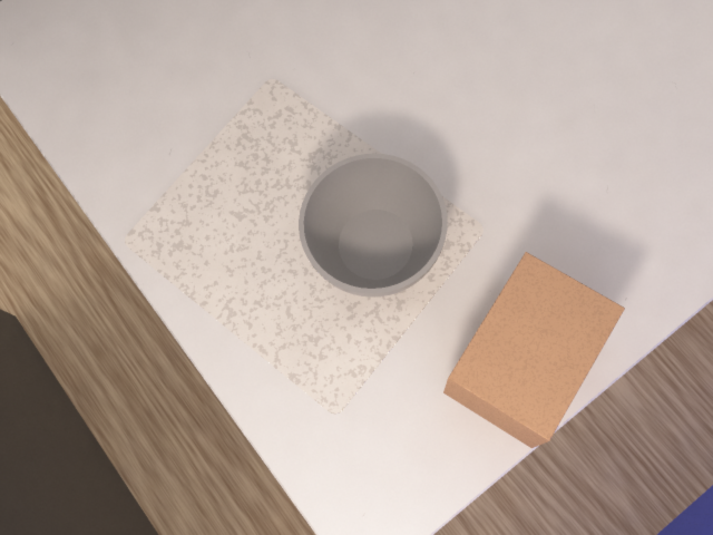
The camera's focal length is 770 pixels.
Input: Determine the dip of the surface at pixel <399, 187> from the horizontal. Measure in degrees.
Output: 65
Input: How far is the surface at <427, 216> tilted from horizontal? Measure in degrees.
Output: 65
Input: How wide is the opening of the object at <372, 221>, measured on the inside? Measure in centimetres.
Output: 12.7
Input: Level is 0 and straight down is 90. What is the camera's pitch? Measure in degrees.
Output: 73
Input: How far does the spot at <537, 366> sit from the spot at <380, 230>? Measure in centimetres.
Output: 22.1
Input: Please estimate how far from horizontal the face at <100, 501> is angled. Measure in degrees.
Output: 90
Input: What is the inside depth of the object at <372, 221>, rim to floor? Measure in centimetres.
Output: 6.5
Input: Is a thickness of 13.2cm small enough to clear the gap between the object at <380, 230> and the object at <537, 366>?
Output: No
